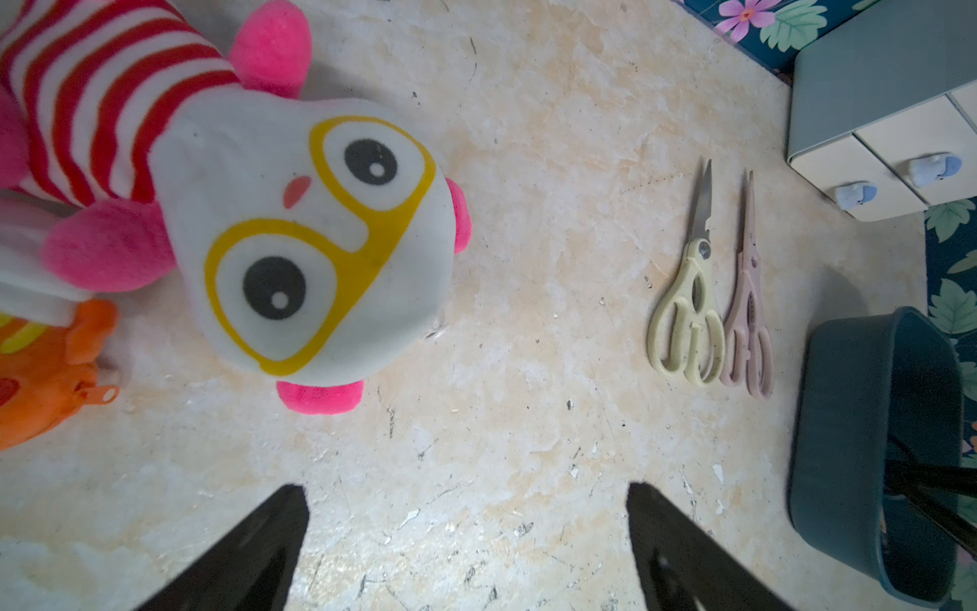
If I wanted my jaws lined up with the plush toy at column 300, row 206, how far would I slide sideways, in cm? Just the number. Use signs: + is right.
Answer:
-5.9
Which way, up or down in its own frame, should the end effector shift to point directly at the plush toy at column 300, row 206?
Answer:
up
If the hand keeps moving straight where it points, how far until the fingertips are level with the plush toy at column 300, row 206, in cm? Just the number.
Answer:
5.7
